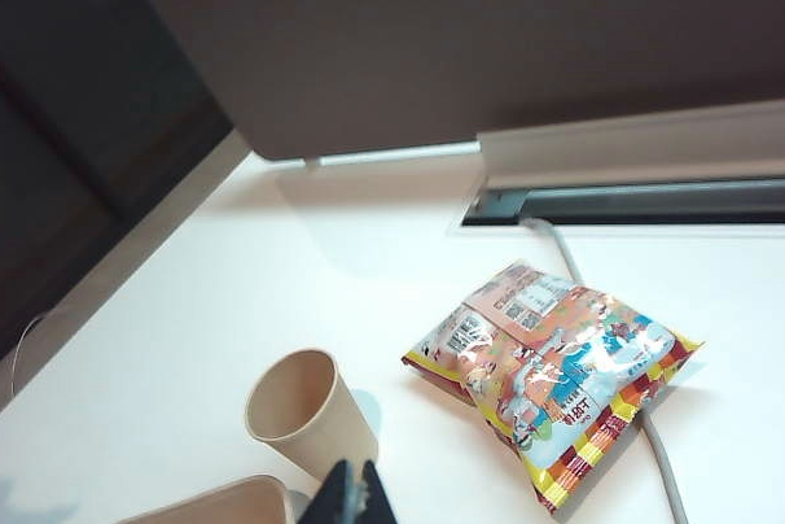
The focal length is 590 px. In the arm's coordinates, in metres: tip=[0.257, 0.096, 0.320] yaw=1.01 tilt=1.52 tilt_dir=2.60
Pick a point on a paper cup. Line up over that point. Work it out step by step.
Paper cup: pixel (297, 407)
Where the gripper would land: below the picture
Error right in the picture ≈ -0.188 m
Error up in the picture ≈ 0.245 m
Picture right, in the arm's axes = (cos(yaw), sin(yaw)) = (cos(1.01), sin(1.01)) = (0.532, 0.847)
Picture up, in the arm's axes = (-sin(yaw), cos(yaw)) = (-0.847, 0.532)
Move = error right × picture right + error up × picture up = -0.188 × (0.532, 0.847) + 0.245 × (-0.847, 0.532) = (-0.308, -0.029) m
Goal = tip + move = (0.257, 0.096) + (-0.308, -0.029) = (-0.051, 0.067) m
Length of the move = √((-0.308)² + (-0.029)²) = 0.309 m
Lined up to begin with (within 0.02 m)? 0.309 ≥ 0.02, so no
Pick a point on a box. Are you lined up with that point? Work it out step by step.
Box: pixel (211, 522)
Where the gripper would land: below the picture
Error right in the picture ≈ -0.273 m
Error up in the picture ≈ 0.191 m
Picture right, in the arm's axes = (cos(yaw), sin(yaw)) = (cos(1.01), sin(1.01)) = (0.532, 0.847)
Picture up, in the arm's axes = (-sin(yaw), cos(yaw)) = (-0.847, 0.532)
Move = error right × picture right + error up × picture up = -0.273 × (0.532, 0.847) + 0.191 × (-0.847, 0.532) = (-0.307, -0.130) m
Goal = tip + move = (0.257, 0.096) + (-0.307, -0.130) = (-0.050, -0.034) m
Length of the move = √((-0.307)² + (-0.130)²) = 0.333 m
Lined up (within 0.02 m)? 0.333 ≥ 0.02, so no
